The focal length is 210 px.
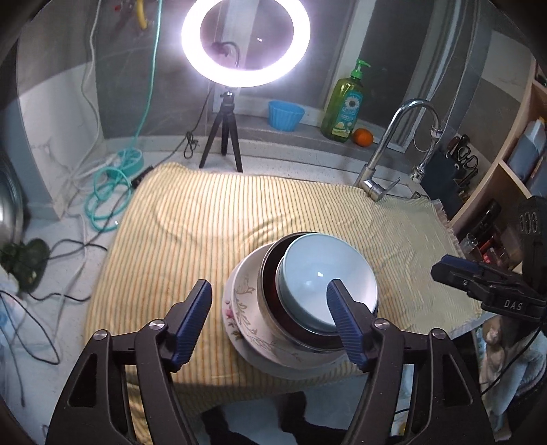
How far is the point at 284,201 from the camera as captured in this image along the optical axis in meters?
0.446

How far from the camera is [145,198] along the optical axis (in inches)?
14.57

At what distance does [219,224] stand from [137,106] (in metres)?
0.450

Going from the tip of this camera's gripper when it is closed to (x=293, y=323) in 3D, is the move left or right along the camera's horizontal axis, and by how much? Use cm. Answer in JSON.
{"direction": "right", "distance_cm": 2.2}

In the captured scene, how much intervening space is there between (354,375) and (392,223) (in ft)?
1.259

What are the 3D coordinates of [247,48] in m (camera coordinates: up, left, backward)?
(0.376, 0.047, -0.322)

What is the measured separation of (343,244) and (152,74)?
0.486 meters

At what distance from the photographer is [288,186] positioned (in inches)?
19.15

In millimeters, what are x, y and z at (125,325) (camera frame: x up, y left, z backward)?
(-139, 203, -221)

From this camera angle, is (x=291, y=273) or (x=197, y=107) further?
(x=197, y=107)

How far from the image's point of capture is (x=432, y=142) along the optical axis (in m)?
0.434

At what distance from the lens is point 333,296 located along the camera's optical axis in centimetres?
10.4

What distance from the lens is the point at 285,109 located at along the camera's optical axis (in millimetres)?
597

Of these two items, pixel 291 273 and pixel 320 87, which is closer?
pixel 291 273

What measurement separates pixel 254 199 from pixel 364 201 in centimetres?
29.1

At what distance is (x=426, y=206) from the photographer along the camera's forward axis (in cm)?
56.9

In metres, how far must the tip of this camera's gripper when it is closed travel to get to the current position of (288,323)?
0.070

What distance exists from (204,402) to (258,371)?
0.123 meters

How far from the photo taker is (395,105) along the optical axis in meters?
0.647

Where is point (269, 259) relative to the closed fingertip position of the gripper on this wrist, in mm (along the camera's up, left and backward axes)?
(1, 0, -87)

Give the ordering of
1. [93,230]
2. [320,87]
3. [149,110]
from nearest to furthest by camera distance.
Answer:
[93,230] → [149,110] → [320,87]

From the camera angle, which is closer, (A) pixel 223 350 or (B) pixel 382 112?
(A) pixel 223 350

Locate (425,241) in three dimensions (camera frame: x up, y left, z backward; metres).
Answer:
(-0.038, -0.429, -0.464)

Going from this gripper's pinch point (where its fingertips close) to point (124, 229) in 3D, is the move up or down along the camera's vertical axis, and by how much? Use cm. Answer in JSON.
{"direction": "up", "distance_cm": 3.2}

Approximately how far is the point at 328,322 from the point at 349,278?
2.76 inches

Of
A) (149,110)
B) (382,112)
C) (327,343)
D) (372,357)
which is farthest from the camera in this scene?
(382,112)

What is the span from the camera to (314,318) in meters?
0.161
